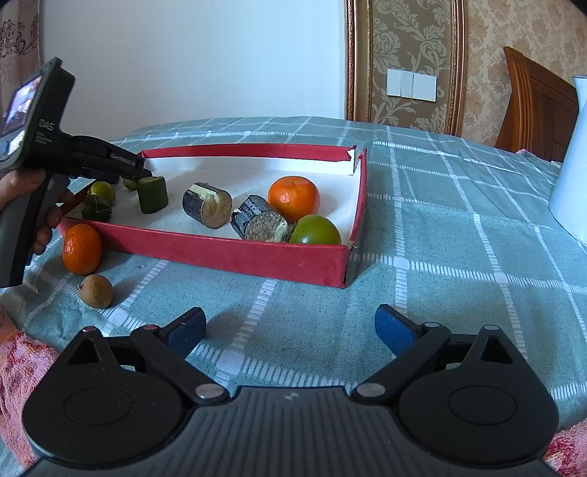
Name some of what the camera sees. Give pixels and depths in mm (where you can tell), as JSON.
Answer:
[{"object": "teal checked cloth", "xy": [459, 227], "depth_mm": 231}, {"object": "longan", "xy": [96, 291], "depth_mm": 152}, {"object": "pink patterned cloth", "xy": [18, 363]}, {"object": "green fruit", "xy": [316, 230], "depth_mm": 178}, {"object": "wooden headboard", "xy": [536, 106]}, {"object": "white jug", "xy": [572, 176]}]

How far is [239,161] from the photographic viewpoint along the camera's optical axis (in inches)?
13.09

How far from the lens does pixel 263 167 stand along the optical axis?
0.328 meters

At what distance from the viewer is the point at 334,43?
0.697 metres

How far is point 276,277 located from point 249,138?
373mm

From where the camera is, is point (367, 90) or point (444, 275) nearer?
point (444, 275)

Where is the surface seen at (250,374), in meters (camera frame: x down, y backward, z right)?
(0.067, -0.130, -0.021)

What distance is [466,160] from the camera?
15.22 inches

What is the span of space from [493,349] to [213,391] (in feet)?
0.286

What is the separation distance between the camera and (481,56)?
0.625 meters

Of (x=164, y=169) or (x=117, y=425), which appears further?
(x=164, y=169)

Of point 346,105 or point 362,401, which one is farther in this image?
point 346,105

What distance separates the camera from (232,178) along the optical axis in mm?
318

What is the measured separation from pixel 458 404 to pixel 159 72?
3.512 ft

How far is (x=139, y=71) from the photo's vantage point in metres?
0.731

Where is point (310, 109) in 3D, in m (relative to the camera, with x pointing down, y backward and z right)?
(-0.449, -0.833, 0.063)

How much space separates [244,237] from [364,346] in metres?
0.108

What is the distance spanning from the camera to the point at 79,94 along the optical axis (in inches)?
29.06
